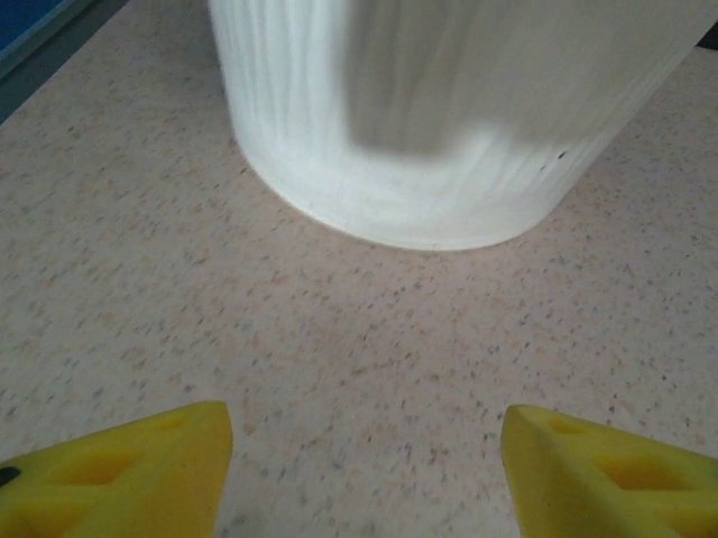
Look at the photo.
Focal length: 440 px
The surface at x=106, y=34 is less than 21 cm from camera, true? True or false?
False.

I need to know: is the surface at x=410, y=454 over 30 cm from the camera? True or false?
False.

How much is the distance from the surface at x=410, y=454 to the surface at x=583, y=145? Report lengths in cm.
They're about 14.2 cm apart.

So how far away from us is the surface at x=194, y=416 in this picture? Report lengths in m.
Depth: 0.082 m.

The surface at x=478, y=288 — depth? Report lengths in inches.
That's 8.6 in.

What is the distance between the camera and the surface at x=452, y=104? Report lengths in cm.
15.0 cm or so.

